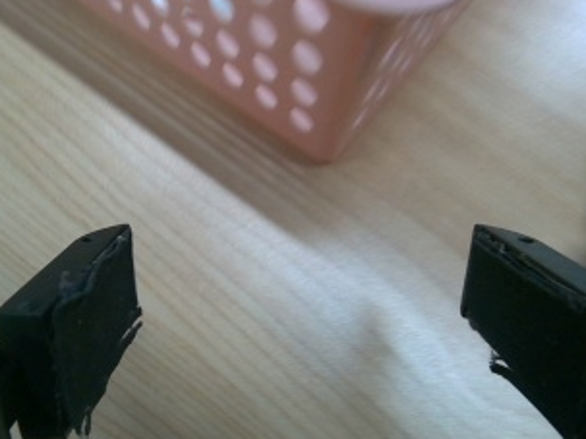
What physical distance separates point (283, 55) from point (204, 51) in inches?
1.71

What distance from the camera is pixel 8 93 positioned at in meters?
0.17

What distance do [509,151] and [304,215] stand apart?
0.09 m

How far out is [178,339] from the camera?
0.454 ft

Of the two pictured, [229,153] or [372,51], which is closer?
[372,51]

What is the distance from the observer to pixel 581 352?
0.07 meters

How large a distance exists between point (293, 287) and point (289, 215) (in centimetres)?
2.6

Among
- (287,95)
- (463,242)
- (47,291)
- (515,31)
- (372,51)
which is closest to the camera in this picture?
(47,291)

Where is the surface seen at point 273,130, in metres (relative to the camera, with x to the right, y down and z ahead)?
(-0.008, -0.035, 0.166)

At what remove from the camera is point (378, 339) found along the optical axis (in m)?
0.14

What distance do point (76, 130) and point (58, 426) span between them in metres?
0.13

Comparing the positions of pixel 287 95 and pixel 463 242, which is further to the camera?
pixel 463 242

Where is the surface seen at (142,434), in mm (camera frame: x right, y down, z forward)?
(-48, 68, 128)

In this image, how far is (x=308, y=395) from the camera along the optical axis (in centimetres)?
13.5

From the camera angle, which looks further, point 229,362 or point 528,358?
point 229,362

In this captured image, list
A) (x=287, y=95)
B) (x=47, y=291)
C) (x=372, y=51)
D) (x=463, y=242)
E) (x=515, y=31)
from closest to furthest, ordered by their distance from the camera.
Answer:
(x=47, y=291) < (x=372, y=51) < (x=287, y=95) < (x=463, y=242) < (x=515, y=31)

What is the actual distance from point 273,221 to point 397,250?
0.149ft

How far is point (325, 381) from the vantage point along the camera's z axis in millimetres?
137

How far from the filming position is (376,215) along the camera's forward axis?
15.7 centimetres

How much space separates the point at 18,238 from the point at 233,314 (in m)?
0.08

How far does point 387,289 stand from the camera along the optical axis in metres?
0.15

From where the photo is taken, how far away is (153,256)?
0.483 feet

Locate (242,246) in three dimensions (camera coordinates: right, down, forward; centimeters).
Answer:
(-1.8, 1.0, 15.0)
